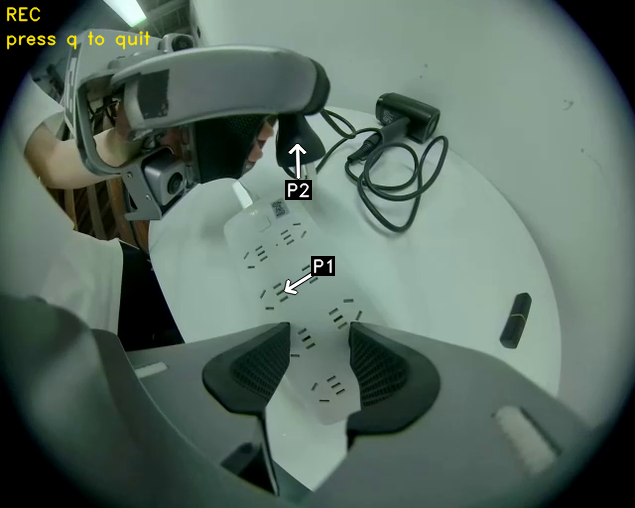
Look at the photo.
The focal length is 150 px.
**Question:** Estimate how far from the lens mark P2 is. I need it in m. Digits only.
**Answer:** 0.11

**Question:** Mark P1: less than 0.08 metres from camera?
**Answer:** no

